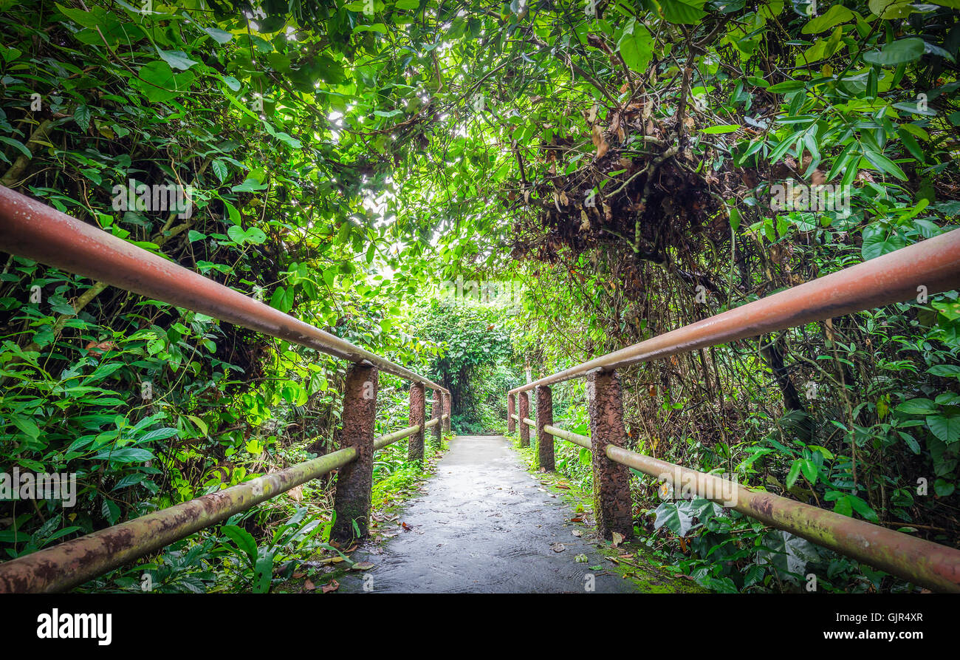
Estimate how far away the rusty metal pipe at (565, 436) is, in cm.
252.0
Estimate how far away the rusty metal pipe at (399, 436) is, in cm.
260.2
